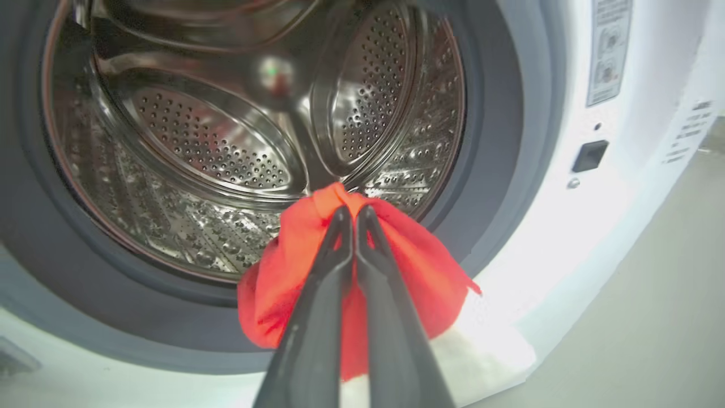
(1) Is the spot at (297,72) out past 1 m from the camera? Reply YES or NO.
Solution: NO
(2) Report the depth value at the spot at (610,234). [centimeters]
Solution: 22.7 cm
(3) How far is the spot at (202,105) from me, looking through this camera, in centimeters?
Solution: 46.0 cm
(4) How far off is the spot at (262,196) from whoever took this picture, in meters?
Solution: 0.591 m
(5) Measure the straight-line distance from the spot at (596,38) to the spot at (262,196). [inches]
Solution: 22.2 in
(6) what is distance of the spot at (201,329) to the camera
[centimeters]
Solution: 22.1 cm
